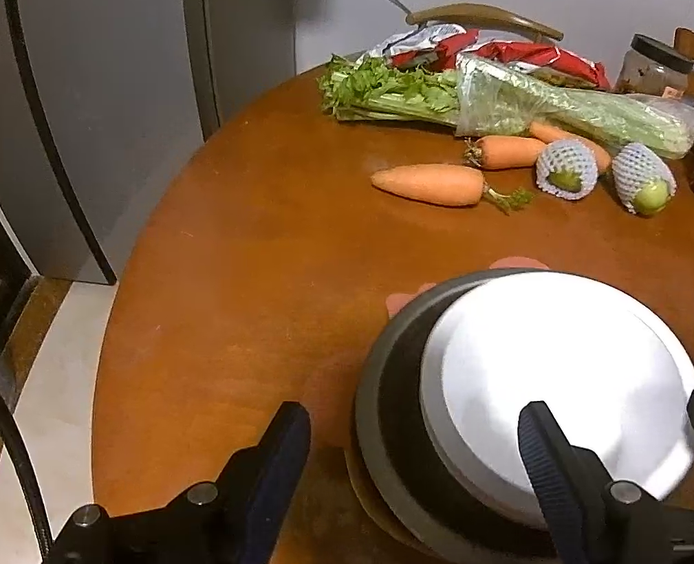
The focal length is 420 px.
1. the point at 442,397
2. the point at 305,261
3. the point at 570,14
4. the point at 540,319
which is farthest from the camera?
the point at 570,14

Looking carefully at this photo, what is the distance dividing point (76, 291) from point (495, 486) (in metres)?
1.531

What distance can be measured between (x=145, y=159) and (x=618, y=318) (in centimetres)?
95.4

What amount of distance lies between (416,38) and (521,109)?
0.583 ft

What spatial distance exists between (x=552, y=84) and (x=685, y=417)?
42.1 centimetres

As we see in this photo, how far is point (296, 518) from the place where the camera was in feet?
0.595

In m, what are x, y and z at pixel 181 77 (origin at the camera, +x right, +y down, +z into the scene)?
(-0.326, -0.383, 0.693)

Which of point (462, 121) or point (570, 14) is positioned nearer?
point (462, 121)

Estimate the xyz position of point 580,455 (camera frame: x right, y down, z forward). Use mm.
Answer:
(52, 40, 79)

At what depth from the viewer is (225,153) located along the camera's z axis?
39.1cm

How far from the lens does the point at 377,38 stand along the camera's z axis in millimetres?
1198

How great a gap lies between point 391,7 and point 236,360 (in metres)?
1.262

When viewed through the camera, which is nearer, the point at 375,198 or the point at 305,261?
the point at 305,261

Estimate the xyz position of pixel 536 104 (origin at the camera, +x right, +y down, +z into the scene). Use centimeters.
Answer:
(17.3, -17.2, 34.5)

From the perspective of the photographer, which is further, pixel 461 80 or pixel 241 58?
pixel 241 58

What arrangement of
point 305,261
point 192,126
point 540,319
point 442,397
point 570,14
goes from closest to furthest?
point 442,397 → point 540,319 → point 305,261 → point 192,126 → point 570,14

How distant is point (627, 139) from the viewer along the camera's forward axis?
0.332 meters

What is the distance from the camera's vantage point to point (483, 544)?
11.0 cm

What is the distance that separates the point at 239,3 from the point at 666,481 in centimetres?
105.3

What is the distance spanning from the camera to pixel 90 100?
2.438 feet

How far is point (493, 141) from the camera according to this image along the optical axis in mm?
349

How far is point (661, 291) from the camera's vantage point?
0.890 feet

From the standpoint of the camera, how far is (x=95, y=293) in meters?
1.257
